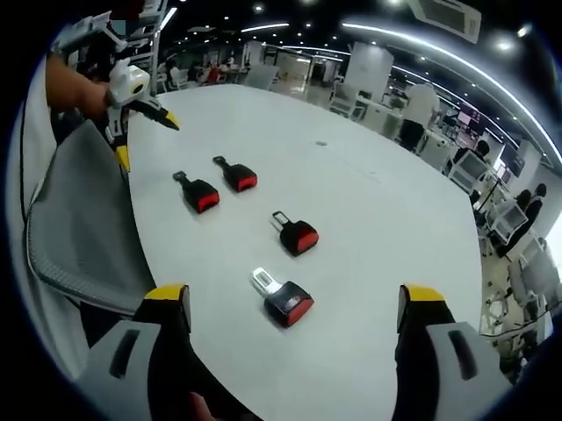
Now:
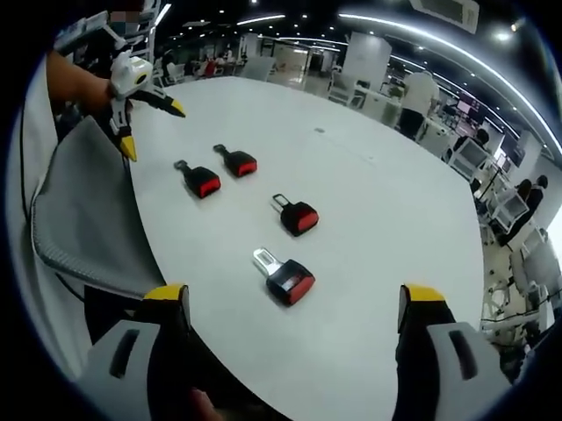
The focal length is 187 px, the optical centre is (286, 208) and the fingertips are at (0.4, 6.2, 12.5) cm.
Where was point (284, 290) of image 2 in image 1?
[281, 312]
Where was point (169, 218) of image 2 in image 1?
[166, 232]
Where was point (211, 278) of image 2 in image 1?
[210, 295]
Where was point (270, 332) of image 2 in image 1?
[267, 352]
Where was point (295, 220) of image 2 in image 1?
[294, 240]
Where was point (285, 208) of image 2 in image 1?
[285, 227]
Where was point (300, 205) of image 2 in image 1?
[300, 224]
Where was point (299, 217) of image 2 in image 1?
[298, 236]
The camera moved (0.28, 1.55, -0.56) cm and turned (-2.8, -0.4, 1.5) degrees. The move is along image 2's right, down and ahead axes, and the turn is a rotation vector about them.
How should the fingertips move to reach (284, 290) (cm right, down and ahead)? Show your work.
Same point in image 1: (281, 312)
Lens distortion: too large to triangulate
Estimated depth ≈ 21.0 cm
Right of the camera ≈ -0.3 cm
Down from the camera ≈ 9.9 cm
From the fingertips = (right, down, depth) − fingertips = (-0.3, 9.9, 21.0) − (0.4, 6.2, 12.5) = (-0.7, 3.7, 8.5) cm
Between the fingers? no
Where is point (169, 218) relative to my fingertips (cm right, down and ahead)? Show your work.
Same point in image 1: (166, 232)
Lens distortion: too large to triangulate
Estimated depth ≈ 28.1 cm
Right of the camera ≈ -20.8 cm
Down from the camera ≈ 1.8 cm
From the fingertips = (right, down, depth) − fingertips = (-20.8, 1.8, 28.1) − (0.4, 6.2, 12.5) = (-21.2, -4.4, 15.6) cm
Between the fingers? no
